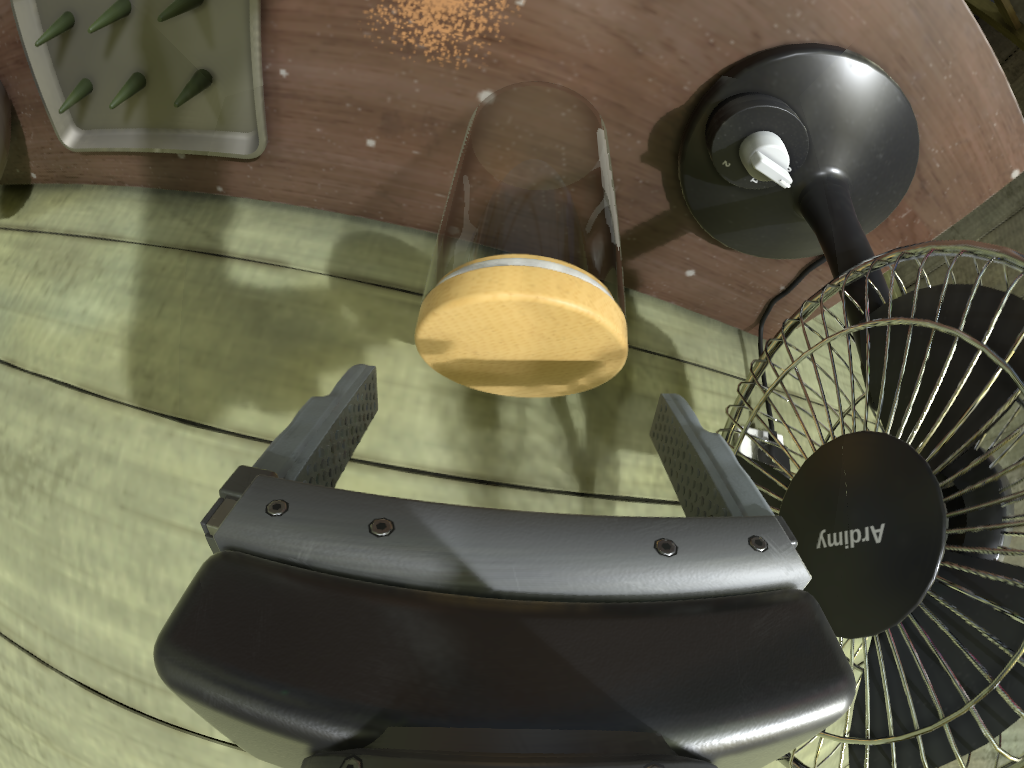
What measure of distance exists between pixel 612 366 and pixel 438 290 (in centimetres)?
8.7

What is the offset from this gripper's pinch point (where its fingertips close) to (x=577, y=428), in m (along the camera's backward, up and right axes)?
(-0.188, -0.030, 0.053)

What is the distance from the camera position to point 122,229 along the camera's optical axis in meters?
0.273

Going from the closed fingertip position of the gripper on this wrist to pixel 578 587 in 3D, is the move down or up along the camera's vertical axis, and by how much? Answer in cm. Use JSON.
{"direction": "down", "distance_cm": 2.5}

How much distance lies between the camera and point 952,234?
0.546m

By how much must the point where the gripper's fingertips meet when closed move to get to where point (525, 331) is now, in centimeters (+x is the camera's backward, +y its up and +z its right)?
(-1.0, 2.8, 0.3)

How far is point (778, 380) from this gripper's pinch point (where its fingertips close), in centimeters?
12.5

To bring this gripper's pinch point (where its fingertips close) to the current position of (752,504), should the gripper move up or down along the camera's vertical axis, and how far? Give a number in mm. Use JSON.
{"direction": "down", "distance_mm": 26}

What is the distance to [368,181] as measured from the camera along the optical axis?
1.026 ft

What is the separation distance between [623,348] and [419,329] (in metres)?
0.089

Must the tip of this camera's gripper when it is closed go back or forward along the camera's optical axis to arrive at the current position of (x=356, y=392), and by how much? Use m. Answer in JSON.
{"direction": "back", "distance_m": 0.026}

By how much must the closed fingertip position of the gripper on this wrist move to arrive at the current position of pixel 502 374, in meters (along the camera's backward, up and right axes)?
(-0.051, 0.012, -0.007)

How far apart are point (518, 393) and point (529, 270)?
0.305 feet

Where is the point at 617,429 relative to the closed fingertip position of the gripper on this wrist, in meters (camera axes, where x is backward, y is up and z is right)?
(-0.200, -0.033, 0.091)

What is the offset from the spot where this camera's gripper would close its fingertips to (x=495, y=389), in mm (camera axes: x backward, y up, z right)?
(-70, 4, -11)

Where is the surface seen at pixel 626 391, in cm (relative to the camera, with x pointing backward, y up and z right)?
(-38.2, -0.7, 10.6)

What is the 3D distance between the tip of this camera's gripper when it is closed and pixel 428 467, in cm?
16.1

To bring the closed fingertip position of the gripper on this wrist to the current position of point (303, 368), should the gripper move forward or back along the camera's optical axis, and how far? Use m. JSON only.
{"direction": "forward", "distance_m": 0.132}

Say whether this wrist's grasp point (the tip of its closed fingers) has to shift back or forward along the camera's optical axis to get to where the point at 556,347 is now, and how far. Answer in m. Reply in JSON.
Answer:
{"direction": "forward", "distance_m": 0.021}

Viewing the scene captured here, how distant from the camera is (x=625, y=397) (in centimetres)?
37.9
